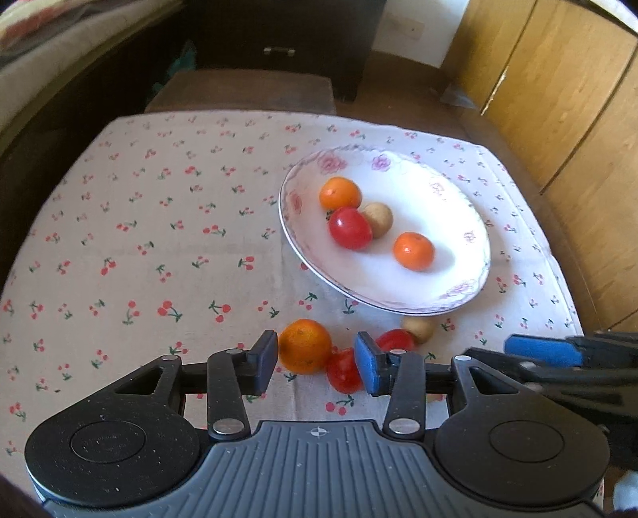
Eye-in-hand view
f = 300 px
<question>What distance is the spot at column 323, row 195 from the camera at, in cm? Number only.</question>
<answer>24.5</answer>
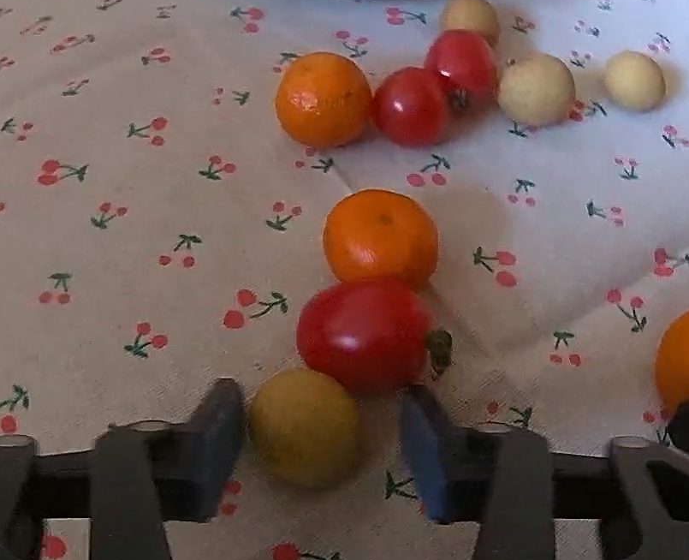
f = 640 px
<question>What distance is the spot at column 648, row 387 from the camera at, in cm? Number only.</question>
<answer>18.7</answer>
